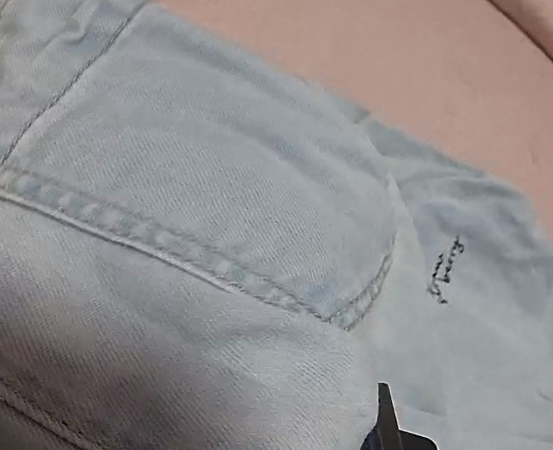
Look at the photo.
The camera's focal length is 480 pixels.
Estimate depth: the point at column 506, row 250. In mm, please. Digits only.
214
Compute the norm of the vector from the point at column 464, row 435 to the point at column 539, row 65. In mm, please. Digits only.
535
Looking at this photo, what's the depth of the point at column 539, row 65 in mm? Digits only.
527
